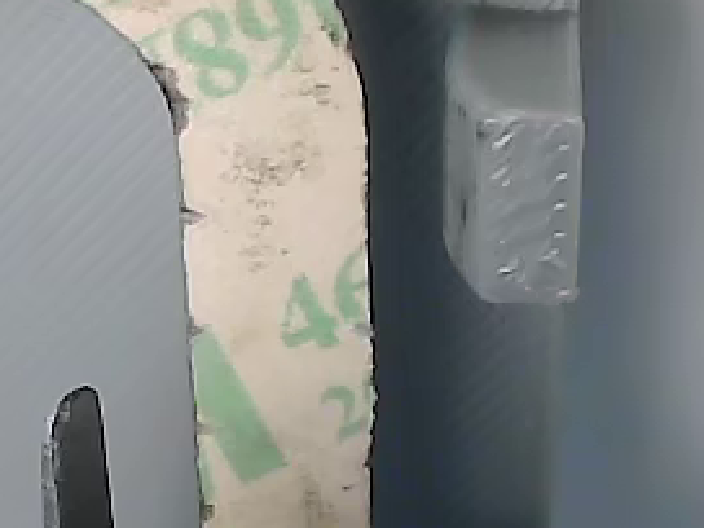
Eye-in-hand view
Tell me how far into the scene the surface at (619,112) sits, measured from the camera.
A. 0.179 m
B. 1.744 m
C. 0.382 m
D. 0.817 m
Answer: A
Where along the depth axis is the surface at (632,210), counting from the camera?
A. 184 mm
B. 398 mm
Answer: A
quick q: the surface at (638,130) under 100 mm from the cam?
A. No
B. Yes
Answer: A
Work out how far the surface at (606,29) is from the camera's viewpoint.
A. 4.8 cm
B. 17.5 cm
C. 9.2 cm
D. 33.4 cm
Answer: B
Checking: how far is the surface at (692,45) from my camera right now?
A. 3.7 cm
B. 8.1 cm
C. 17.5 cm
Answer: C
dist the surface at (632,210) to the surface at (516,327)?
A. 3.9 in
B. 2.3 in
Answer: B
